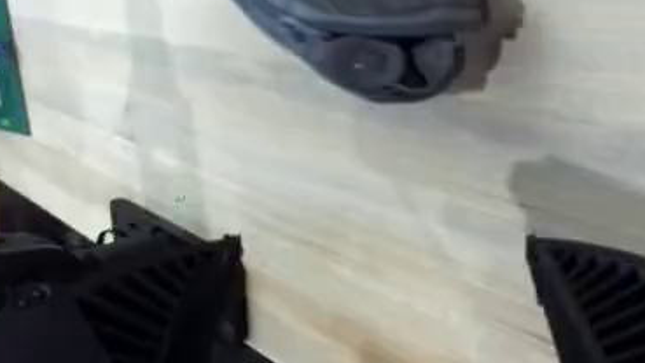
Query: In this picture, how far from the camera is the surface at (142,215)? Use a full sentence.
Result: Seen from the camera, the surface at (142,215) lies at a depth of 22.5in.
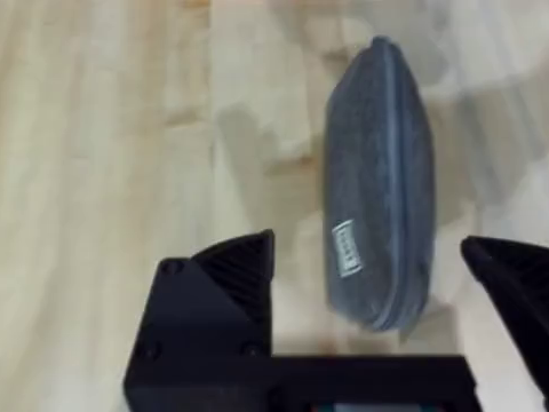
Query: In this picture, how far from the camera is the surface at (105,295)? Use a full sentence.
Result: Seen from the camera, the surface at (105,295) lies at a depth of 13.3in.
